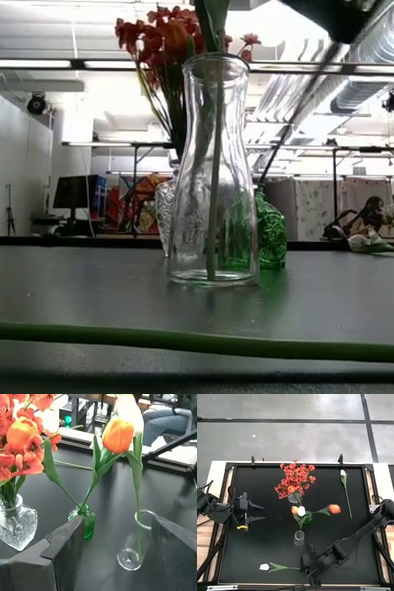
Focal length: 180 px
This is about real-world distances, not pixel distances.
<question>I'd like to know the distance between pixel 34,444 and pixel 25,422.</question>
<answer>About 26 mm</answer>
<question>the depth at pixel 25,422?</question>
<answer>About 197 mm</answer>
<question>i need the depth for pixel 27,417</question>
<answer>About 203 mm</answer>
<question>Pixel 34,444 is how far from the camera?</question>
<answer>About 199 mm</answer>
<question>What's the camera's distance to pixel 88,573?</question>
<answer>About 379 mm</answer>
